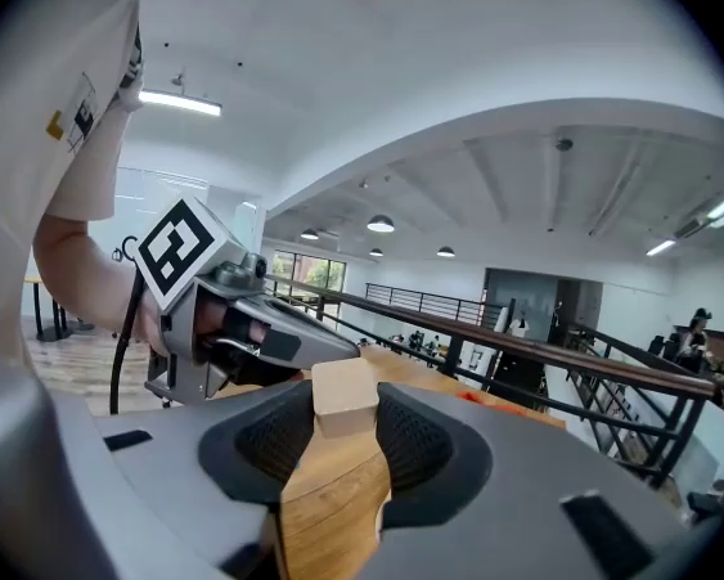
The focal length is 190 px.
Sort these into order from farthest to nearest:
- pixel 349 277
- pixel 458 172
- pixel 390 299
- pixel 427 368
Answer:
pixel 349 277 → pixel 390 299 → pixel 458 172 → pixel 427 368

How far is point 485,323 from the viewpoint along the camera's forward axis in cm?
591.2

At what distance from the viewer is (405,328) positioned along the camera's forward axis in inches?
325.71

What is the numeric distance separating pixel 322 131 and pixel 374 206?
3822 mm

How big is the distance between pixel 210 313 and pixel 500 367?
6211mm

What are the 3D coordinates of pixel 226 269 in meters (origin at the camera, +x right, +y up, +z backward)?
(-0.103, 0.016, -0.129)

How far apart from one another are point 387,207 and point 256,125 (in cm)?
422.9

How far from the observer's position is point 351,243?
273.19 inches

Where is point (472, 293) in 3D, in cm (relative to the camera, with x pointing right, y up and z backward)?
(373.1, -12.7, -612.7)

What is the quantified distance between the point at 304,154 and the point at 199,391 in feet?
10.215

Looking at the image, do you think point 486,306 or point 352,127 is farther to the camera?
point 486,306

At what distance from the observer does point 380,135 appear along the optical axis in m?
1.330

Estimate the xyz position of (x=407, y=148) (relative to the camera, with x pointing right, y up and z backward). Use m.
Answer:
(0.353, 1.062, -1.265)

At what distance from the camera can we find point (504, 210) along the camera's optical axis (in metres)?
4.550

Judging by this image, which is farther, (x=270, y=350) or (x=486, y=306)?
(x=486, y=306)

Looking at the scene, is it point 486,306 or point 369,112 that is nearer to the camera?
point 369,112

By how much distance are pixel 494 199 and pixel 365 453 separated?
568.0 cm

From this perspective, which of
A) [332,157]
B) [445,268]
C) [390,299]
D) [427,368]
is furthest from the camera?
[390,299]

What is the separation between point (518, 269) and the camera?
5087 mm

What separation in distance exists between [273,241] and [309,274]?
7.947ft

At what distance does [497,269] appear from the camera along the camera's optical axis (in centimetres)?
581.3

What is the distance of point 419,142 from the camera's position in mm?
1168

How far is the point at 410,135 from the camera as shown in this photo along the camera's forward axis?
1.125 metres
